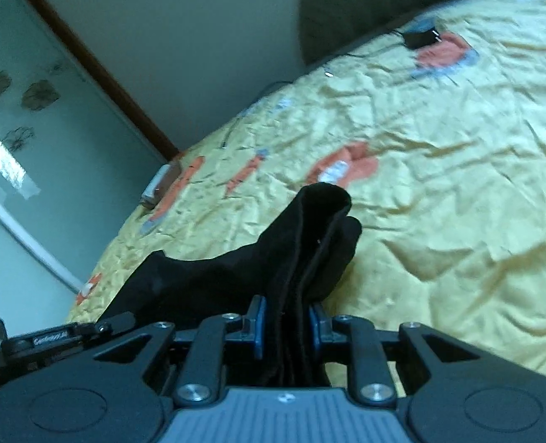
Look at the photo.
> What's the distance from my viewpoint to the pants seen at (308, 235)? Answer in centimetres. Number only.
16.3
